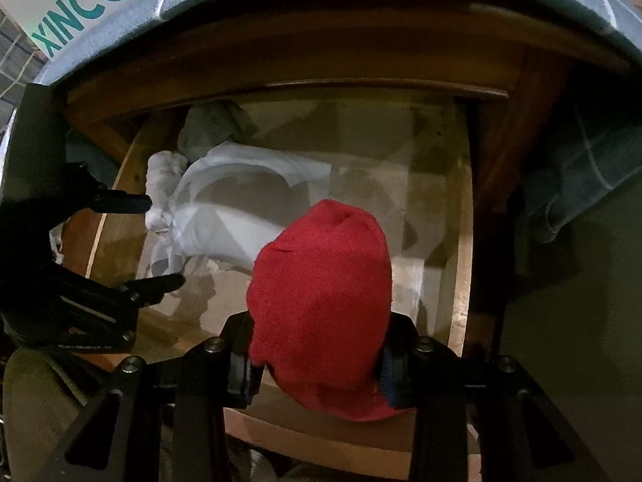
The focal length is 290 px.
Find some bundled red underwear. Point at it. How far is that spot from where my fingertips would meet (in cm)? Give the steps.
Where the fingertips would meet: pixel (322, 295), depth ≈ 12.9 cm
Bundled red underwear: pixel (321, 297), depth ≈ 8.3 cm
Forward = object depth - fingertip depth = 8.3 - 12.9 = -4.6 cm
Right of the fingertips ≈ -0.1 cm
Down from the fingertips ≈ -1.3 cm
Total distance = sqrt(forward^2 + right^2 + down^2) = sqrt((-4.6)^2 + (-0.1)^2 + (-1.3)^2) = 4.8 cm
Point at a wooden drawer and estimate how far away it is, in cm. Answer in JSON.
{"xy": [458, 253], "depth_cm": 16.7}
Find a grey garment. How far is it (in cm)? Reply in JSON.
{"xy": [213, 124], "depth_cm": 31.3}
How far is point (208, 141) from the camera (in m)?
0.306
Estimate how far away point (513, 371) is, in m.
0.061
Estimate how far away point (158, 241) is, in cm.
31.1
